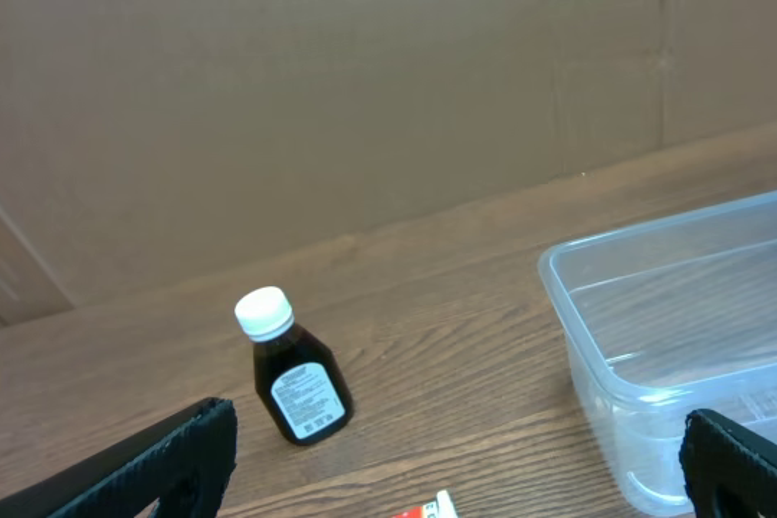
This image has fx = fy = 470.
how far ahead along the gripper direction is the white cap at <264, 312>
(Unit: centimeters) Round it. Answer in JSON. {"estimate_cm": 16}
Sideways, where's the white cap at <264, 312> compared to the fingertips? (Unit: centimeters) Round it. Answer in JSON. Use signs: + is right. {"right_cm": -11}
